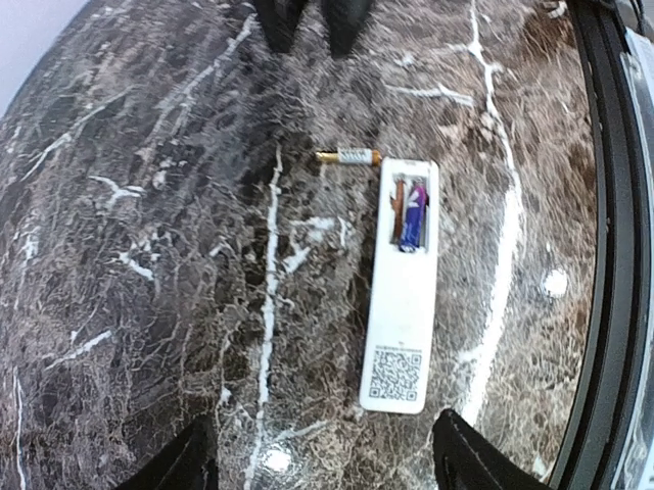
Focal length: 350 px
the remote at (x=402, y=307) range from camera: 18.3 cm.
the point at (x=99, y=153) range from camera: 27.4 cm.
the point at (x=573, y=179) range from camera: 21.1 cm.
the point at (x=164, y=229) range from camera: 24.0 cm.
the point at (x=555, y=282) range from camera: 19.3 cm.
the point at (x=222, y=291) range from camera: 22.1 cm.
